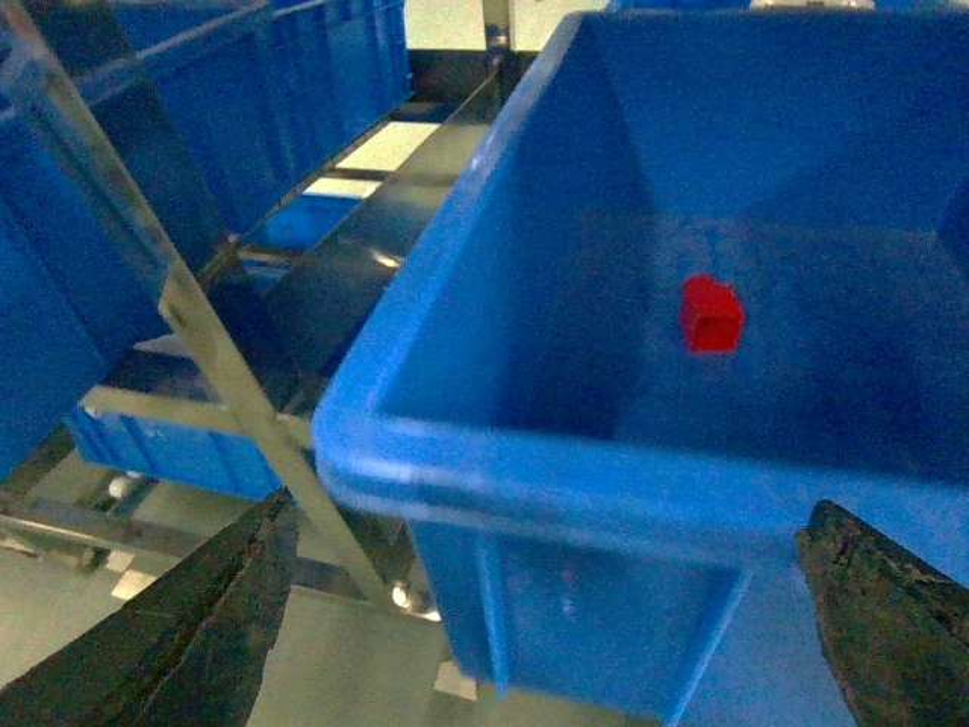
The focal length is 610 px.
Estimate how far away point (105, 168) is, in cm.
26.1
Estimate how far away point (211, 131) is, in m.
0.505
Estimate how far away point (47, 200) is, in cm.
36.1
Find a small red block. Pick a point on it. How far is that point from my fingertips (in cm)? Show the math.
Where the fingertips would meet: at (547, 512), depth ≈ 10.1 cm
Small red block: at (712, 314), depth ≈ 40.2 cm
Forward = object depth - fingertip depth = 40.2 - 10.1 = 30.1 cm
Right of the fingertips ≈ 13.7 cm
Down from the fingertips ≈ -6.4 cm
Distance = √(forward² + right² + down²) = √(30.1² + 13.7² + (-6.4)²) = 33.7 cm
